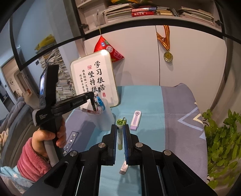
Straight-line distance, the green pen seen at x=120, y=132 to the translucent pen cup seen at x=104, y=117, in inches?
6.3 inches
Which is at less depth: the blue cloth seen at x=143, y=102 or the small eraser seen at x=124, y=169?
the small eraser
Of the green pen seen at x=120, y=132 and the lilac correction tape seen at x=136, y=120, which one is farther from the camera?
the lilac correction tape
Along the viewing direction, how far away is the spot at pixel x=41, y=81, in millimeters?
138 millimeters
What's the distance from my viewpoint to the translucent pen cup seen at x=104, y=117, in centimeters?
27.4 centimeters
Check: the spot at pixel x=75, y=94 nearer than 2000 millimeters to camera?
yep
